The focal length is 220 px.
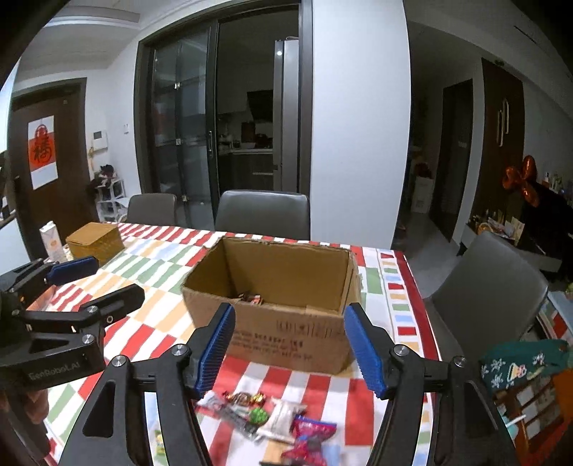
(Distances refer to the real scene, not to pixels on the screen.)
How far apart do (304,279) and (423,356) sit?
0.889 ft

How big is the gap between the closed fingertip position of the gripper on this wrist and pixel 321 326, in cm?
12.6

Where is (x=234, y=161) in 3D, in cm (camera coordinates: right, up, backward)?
(-92.0, 142.8, -342.4)

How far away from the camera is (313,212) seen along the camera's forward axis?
1.447 meters

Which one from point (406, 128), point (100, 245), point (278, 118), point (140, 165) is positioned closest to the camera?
point (100, 245)

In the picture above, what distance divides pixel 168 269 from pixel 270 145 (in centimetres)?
329.8

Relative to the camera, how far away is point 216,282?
14.67 inches

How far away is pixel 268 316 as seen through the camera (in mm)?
247

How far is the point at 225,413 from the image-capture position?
0.749 ft

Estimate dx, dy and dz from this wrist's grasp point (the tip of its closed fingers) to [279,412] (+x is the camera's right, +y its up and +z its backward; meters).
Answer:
(-0.015, -0.178, -0.100)

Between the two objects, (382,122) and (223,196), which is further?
(382,122)

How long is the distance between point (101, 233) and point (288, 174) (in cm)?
127.5

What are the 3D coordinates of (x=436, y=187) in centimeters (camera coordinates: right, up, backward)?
(223.4, 90.8, -273.5)

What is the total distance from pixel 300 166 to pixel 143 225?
96.0 cm

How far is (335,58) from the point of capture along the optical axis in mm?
929

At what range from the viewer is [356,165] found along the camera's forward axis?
1.237m

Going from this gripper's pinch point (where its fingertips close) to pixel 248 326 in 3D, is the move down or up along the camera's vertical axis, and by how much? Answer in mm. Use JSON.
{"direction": "down", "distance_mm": 65}

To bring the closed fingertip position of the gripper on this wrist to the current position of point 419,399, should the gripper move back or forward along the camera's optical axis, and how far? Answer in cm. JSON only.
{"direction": "back", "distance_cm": 8.0}

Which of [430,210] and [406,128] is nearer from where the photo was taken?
[406,128]

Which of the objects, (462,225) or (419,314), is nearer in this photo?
(419,314)

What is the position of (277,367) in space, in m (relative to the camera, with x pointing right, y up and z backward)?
(-0.019, -0.193, -0.318)

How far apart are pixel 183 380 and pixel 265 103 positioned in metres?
3.744

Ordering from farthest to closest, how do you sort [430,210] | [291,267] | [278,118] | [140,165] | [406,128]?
[430,210]
[140,165]
[278,118]
[406,128]
[291,267]

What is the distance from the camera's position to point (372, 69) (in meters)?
0.912

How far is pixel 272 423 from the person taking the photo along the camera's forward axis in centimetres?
21.7

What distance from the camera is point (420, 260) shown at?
193.5cm

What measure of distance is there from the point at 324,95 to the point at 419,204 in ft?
8.733
